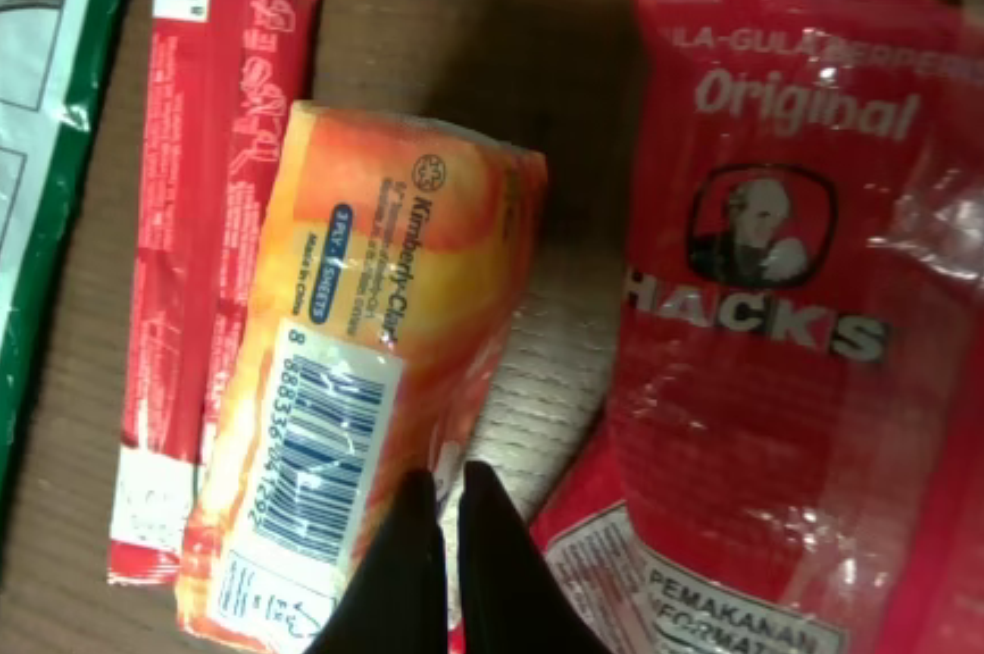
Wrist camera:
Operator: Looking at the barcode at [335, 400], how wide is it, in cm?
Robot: ~1.2 centimeters
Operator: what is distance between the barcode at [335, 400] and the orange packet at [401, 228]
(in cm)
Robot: ~2.3 centimeters
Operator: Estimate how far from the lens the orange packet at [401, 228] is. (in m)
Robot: ~0.084 meters
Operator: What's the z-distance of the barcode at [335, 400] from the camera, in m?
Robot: ~0.089 meters
